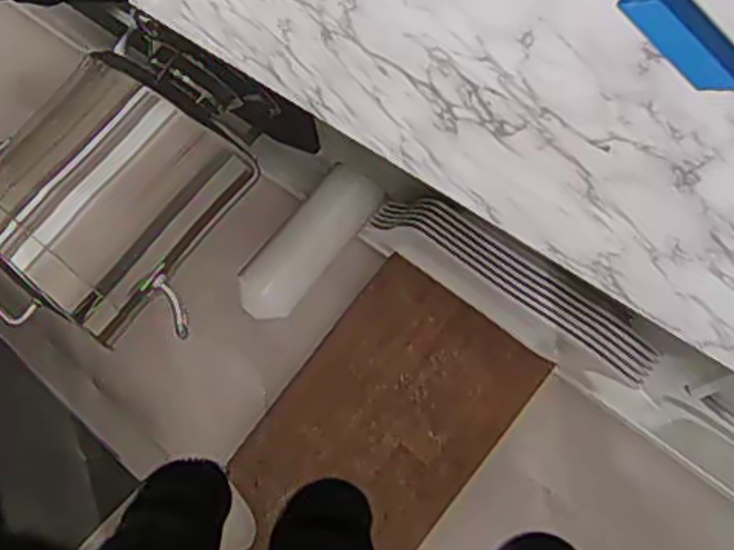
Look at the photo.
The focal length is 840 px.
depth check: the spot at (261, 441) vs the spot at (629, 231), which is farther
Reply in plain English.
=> Probably the spot at (261, 441).
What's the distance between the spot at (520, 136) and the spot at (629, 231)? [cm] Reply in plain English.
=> ~9.1cm
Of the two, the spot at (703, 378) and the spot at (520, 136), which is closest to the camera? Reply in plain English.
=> The spot at (520, 136) is closer to the camera.
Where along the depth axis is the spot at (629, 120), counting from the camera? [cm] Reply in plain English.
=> Roughly 36.5cm.
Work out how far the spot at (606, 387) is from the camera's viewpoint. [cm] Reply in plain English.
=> 69.3cm.
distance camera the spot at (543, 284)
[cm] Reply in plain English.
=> That's 71.7cm.
